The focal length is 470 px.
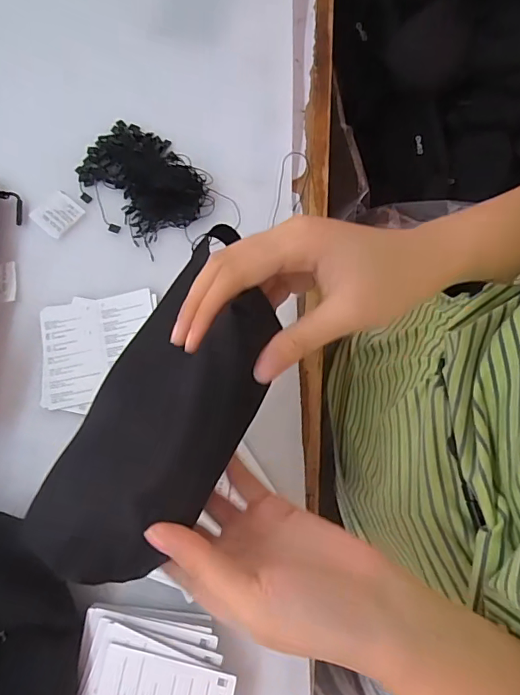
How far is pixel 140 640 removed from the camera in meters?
0.328

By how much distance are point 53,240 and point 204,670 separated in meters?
0.367

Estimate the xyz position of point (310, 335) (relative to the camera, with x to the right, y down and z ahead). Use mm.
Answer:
(25, -6, 238)

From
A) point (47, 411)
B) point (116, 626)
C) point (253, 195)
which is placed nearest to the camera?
point (116, 626)

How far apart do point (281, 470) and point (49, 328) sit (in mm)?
234

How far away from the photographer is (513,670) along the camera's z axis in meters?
0.241

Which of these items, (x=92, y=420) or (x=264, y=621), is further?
(x=92, y=420)

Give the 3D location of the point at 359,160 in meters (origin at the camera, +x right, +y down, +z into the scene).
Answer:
(0.138, -0.261, 0.660)

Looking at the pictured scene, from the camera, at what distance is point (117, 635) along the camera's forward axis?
0.328 m

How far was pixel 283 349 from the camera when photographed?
238 mm

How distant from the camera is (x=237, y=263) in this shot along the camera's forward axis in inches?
9.47

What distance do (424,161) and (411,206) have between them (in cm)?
13.0

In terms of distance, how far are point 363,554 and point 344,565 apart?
1.5 centimetres

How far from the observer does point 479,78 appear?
71.1cm

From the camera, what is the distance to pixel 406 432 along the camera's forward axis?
1.130 feet

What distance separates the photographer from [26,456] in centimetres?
37.9

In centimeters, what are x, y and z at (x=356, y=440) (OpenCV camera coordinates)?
(8.1, 7.8, 40.5)

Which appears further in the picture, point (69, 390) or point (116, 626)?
point (69, 390)

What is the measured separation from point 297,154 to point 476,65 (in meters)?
0.456

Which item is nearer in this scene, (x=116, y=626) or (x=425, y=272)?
(x=425, y=272)

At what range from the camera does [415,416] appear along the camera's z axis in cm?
34.4

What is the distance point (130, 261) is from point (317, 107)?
242 mm

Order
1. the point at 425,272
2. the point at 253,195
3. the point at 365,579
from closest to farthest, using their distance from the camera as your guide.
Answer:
1. the point at 365,579
2. the point at 425,272
3. the point at 253,195
